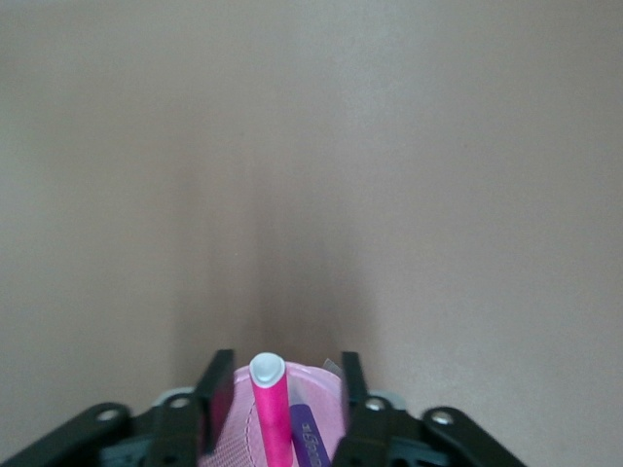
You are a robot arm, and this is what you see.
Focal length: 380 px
Check whether the distance from the camera to pixel (577,228) exceeds 60 cm. Nope.
How far away from the viewer does pixel (430,193) sit? 28.9 cm.
I'm wondering how far pixel (378,248) is from pixel (239,269). 10.6 cm.
Tell me if pixel (216,401) is farther away than pixel (239,269). Nope.
Please compare pixel (378,248) and pixel (312,101) and say which is nearer to the camera. Pixel (378,248).
Does the gap between the lens and pixel (40,236) exceed 24 cm? Yep.
